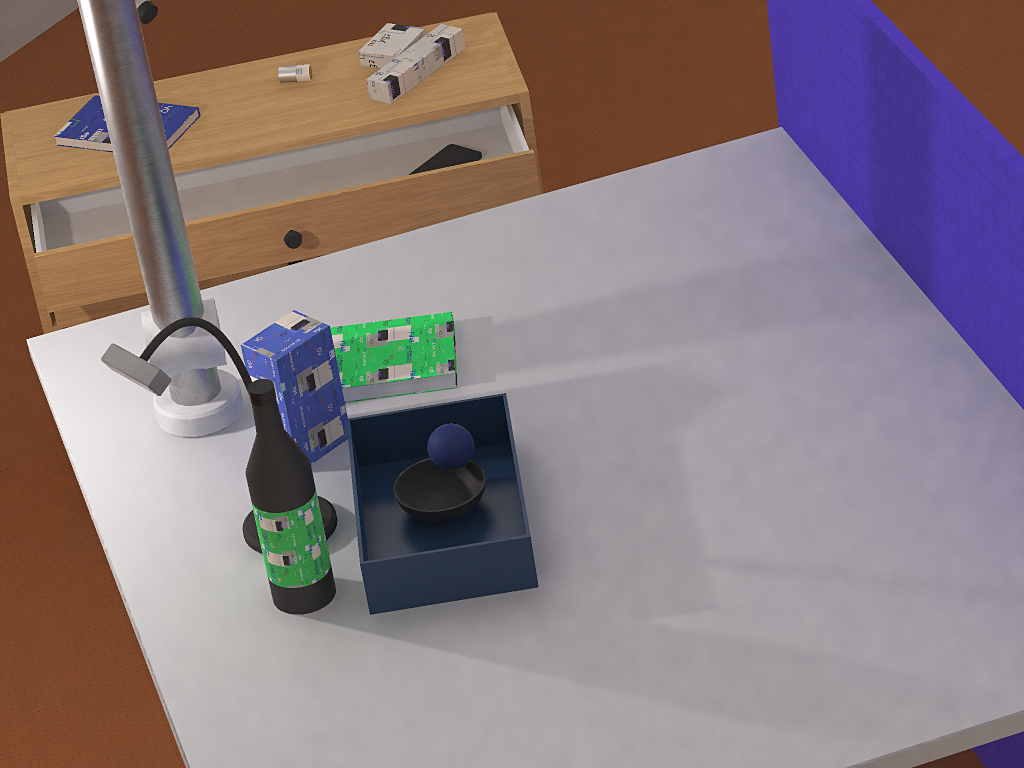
I want to know how far the spot at (384,357) is from the camera.
roughly 4.16 m
What distance separates the bowl at pixel (439,490) from the book at pixel (396,357)?
roughly 0.28 m
How far are the ball at pixel (450,447) and the spot at (389,120) from each other?
roughly 1.19 m
Depth reading at the spot at (288,570)?
roughly 3.74 m
How far does the bowl at pixel (439,490) lie from the point of view of this shot?
roughly 3.94 m
Next, the distance between the spot at (363,551) and the bottle at pixel (287,511).
roughly 0.12 m
Would you say the book at pixel (396,357) sits under 5.8 m away from the camera? (Y/N)
Y
What is the distance between the camera and the bottle at pixel (287,511)?
roughly 3.70 m
